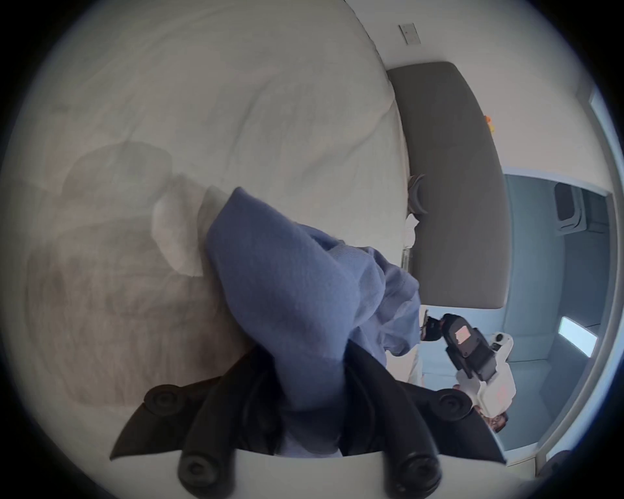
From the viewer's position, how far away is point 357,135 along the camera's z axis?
22.5 cm

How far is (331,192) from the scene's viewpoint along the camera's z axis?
0.173 meters

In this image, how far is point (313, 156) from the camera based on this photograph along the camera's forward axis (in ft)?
0.480

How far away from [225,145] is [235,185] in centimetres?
2.3

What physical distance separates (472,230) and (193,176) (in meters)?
0.900

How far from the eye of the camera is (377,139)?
0.316m

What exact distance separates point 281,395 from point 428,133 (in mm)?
1099

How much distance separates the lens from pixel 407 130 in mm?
765

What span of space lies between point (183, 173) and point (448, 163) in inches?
38.44

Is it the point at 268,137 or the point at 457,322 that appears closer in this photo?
the point at 268,137

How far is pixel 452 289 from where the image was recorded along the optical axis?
0.632 m

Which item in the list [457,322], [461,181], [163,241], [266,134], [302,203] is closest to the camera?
[163,241]

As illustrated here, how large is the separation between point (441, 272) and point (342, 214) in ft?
2.356

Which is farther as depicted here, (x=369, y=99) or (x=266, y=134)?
(x=369, y=99)

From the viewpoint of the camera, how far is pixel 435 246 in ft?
2.263

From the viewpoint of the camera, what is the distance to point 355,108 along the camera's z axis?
22.4cm

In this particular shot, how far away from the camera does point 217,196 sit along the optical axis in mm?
83

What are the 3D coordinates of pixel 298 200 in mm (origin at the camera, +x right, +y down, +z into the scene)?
(-11, -37, 134)

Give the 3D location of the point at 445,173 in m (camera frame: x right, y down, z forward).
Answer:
(0.609, -0.350, 0.658)

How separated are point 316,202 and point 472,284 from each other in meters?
0.817

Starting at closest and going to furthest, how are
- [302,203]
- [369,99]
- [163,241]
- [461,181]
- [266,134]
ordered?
[163,241] → [266,134] → [302,203] → [369,99] → [461,181]

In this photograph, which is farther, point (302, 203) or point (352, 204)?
point (352, 204)

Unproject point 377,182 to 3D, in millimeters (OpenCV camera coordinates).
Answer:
(118, -123, 306)
